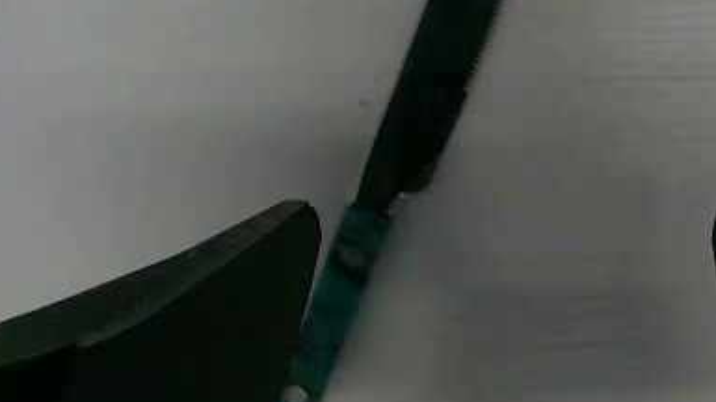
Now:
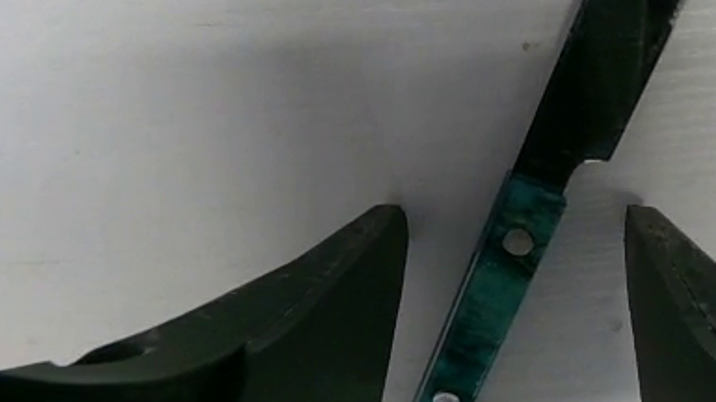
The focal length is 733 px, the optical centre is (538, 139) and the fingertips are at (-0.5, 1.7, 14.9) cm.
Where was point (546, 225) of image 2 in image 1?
[374, 243]
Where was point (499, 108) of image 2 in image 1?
[342, 150]
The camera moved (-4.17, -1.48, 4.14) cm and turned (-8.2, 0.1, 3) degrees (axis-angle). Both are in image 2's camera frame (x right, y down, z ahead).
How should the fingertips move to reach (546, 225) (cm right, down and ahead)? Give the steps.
Same point in image 1: (374, 243)
Lens distortion: small
Without the rotation = (374, 243) rotated by (8.2, -0.1, -3) degrees = (377, 146)
Parallax in x = 377 − 546 = -169 px
Pixels from centre = 377 − 538 = -161 px
Depth = (focal length × move right − pixels from centre × move ahead) / parallax = (733 × (-4.17) − (-161) × 4.14) / (-169) = (-3056.61 − (-666.54)) / (-169) = -2390.07 / (-169) = 14.1 cm
Right of the camera = (x − centre x) × depth / focal length = (546 − 538) × 14.1 / 733 = 0.2 cm
Down from the camera = (y − centre y) × depth / focal length = (225 − 139) × 14.1 / 733 = 1.7 cm
Offset = (right, down, depth) − fingertips = (0.2, 1.7, 14.1) − (-0.5, 1.7, 14.9) = (0.7, 0.0, -0.8) cm
Between the fingers? yes
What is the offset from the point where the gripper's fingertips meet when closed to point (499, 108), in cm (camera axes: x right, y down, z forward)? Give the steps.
Same point in image 1: (342, 150)
Lens distortion: small
Without the rotation = (342, 150) rotated by (8.2, -0.1, -3) degrees = (337, 55)
Parallax in x = 337 − 499 = -162 px
Pixels from centre = 337 − 538 = -201 px
Depth = (focal length × move right − pixels from centre × move ahead) / parallax = (733 × (-4.17) − (-201) × 4.14) / (-162) = (-3056.61 − (-832.14)) / (-162) = -2224.47 / (-162) = 13.7 cm
Right of the camera = (x − centre x) × depth / focal length = (499 − 538) × 13.7 / 733 = -0.7 cm
Down from the camera = (y − centre y) × depth / focal length = (108 − 139) × 13.7 / 733 = -0.6 cm
Offset = (right, down, depth) − fingertips = (-0.7, -0.6, 13.7) − (-0.5, 1.7, 14.9) = (-0.2, -2.3, -1.2) cm
Between the fingers? no
